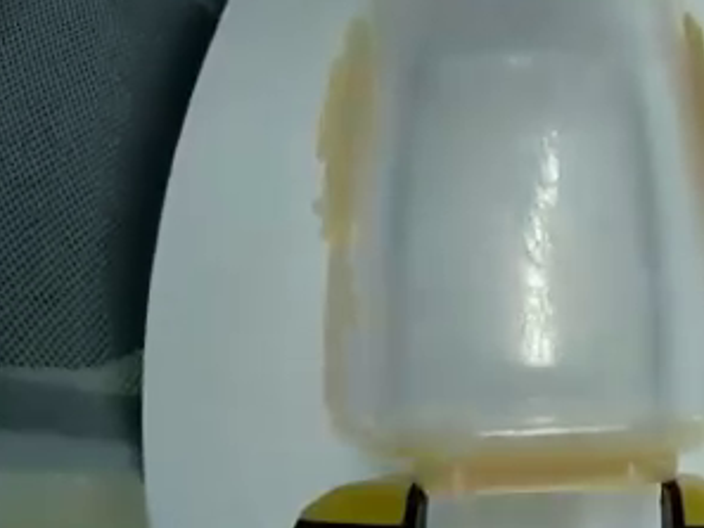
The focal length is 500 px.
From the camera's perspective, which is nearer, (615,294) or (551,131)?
(615,294)

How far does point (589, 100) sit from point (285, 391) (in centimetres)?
16.8

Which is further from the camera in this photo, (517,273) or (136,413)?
(136,413)

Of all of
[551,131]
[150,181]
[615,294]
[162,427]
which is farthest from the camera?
[150,181]

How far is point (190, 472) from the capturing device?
0.215 metres

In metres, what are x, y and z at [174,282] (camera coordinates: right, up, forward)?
(-0.091, -0.009, 0.241)

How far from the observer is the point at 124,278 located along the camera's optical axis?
0.261 metres

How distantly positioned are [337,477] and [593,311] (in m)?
0.120

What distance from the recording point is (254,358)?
216 millimetres

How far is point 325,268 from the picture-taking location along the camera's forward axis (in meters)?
0.215

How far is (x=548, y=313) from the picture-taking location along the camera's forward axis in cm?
14.9

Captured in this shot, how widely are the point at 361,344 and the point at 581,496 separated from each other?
100 mm

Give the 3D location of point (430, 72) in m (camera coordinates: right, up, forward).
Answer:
(0.027, 0.075, 0.187)

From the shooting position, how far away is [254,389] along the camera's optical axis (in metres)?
0.213

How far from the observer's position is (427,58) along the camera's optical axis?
18.8 centimetres

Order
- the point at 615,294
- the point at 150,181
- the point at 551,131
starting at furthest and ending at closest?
the point at 150,181 > the point at 551,131 > the point at 615,294

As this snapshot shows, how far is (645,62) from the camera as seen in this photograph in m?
0.161

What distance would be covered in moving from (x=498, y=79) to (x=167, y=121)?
0.208m

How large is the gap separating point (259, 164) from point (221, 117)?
0.143 feet

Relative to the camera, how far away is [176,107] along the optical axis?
29.6cm

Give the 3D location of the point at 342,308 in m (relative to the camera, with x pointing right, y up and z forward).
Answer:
(-0.004, -0.017, 0.199)

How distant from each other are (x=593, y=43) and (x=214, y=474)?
0.244 m

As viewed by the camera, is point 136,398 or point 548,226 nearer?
point 548,226
